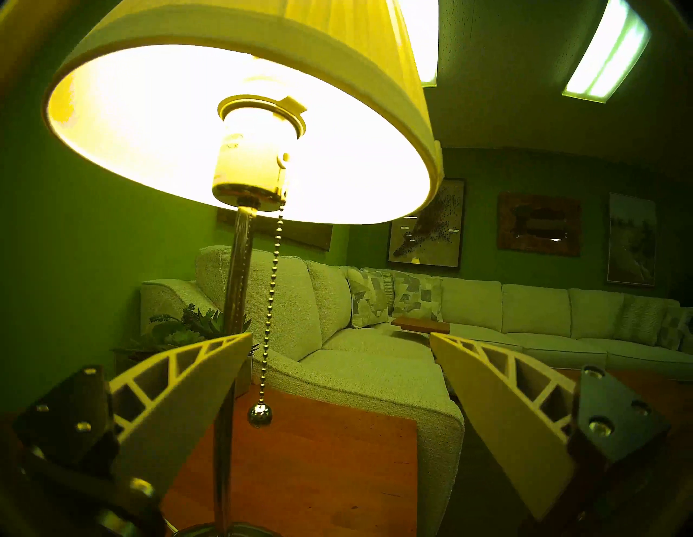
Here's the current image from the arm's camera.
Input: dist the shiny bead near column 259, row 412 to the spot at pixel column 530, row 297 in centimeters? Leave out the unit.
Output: 280.0
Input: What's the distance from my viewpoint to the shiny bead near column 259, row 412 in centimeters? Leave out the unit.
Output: 13.1
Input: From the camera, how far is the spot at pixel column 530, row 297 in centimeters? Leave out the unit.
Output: 227.2
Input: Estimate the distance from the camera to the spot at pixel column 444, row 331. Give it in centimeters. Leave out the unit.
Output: 150.5
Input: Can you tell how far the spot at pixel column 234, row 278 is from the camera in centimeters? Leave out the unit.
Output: 14.4
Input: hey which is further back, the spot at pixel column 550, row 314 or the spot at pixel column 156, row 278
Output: spot at pixel column 550, row 314
